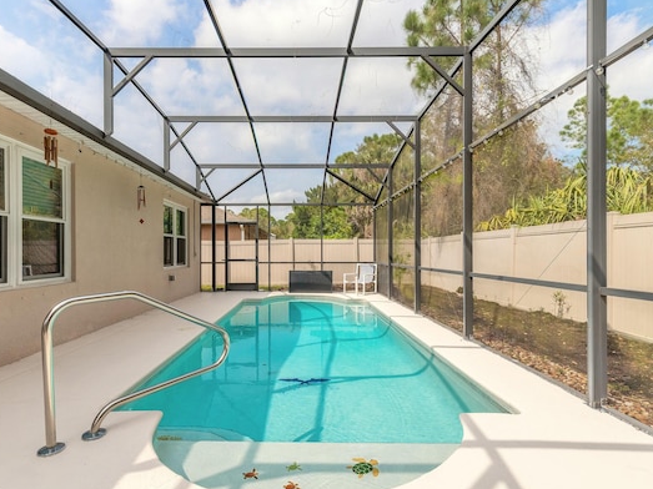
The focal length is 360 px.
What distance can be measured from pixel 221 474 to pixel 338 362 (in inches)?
104

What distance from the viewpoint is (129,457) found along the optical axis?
1.90 meters

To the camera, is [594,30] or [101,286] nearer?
[594,30]

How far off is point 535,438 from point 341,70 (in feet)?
17.6

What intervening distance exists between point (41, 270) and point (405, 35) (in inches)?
241

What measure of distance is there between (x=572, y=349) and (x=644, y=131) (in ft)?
7.71

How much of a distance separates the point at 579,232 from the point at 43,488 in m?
4.89

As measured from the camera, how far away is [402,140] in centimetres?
802

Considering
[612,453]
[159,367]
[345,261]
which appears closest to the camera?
[612,453]

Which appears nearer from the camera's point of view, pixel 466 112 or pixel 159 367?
pixel 159 367

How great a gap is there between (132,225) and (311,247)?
6.96 metres

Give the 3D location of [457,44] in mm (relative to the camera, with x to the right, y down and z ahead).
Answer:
(2713, -4185, 7915)

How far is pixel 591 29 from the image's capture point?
2.91 meters

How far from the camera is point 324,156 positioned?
9.11m

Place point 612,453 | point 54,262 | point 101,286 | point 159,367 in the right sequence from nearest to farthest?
1. point 612,453
2. point 159,367
3. point 54,262
4. point 101,286

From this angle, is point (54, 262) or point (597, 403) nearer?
point (597, 403)

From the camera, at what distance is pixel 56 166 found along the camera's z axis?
166 inches

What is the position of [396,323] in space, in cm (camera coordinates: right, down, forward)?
(113, 131, 604)

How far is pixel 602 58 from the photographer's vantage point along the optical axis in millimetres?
2850

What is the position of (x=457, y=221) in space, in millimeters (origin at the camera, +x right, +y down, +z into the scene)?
(2092, -364, 6027)

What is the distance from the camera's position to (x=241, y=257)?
12432 mm

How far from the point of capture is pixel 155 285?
7207 mm

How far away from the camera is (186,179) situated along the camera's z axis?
8.62 m
